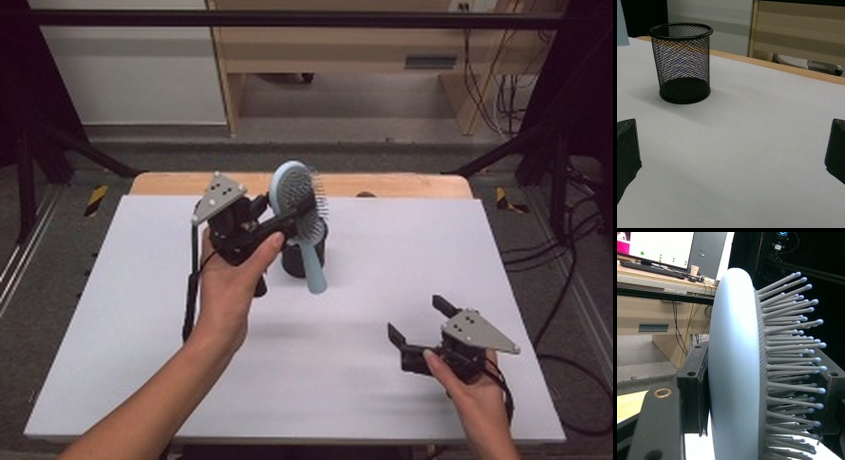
> What's the distance from my viewpoint to the spot at pixel 732,165, in inches? Tell me briefly.
8.3 inches.
> Depth to the spot at pixel 805,130, please. Report lengths in inches. Tell me briefly.
Maybe 10.6 inches.
> What's the depth to the spot at pixel 770,120, in inches? Tell me briefly.
The spot at pixel 770,120 sits about 11.2 inches away.
> Which lies at the greater depth: the spot at pixel 825,104 or the spot at pixel 802,40? Tell me briefly.
I think the spot at pixel 802,40.
> Report the depth value at the spot at pixel 819,138. Report lengths in inches. Tell me briefly.
Roughly 10.2 inches.
> Say the depth of the spot at pixel 765,96. Report lengths in inches. Tell me briefly.
Roughly 13.3 inches from the viewpoint.
> Compute the norm of the vector from the spot at pixel 805,130 to the spot at pixel 765,96. Report lengths in inches. Tell me briefly.
About 3.6 inches.
> How far do you reckon the spot at pixel 825,104 is from the spot at pixel 770,120, in inches? Tell me briefly.
About 4.0 inches.
